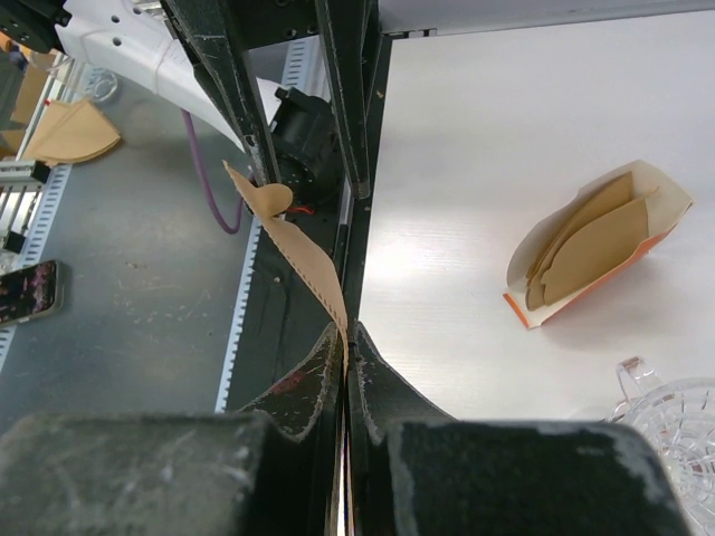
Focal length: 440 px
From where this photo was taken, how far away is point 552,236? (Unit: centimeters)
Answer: approximately 40.6 cm
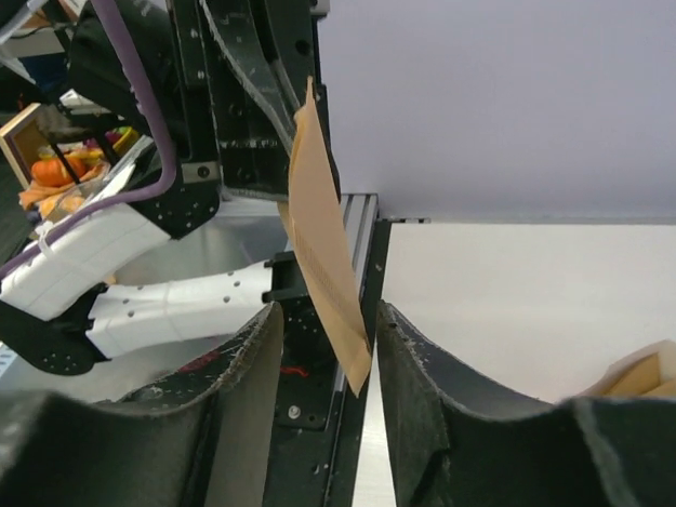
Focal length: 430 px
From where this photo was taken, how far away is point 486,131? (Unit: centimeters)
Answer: approximately 61.6 cm
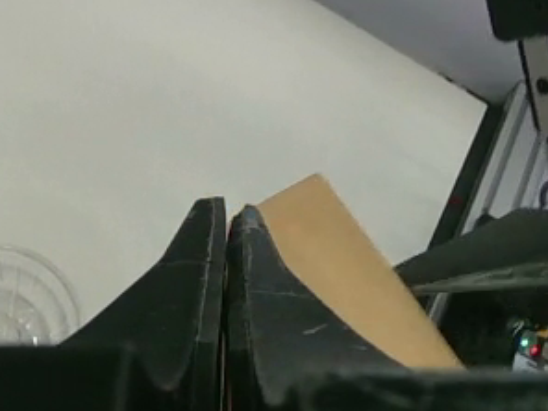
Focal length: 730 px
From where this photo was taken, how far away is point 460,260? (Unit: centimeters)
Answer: approximately 23.7 cm
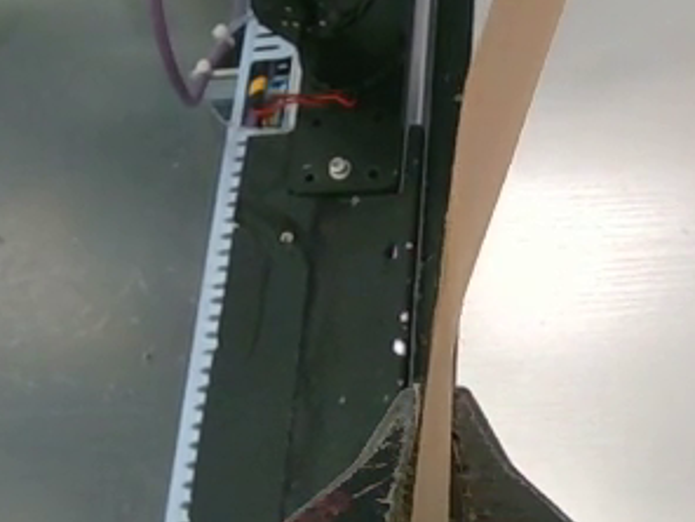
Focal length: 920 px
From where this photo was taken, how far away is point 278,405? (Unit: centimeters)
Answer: approximately 52.1 cm
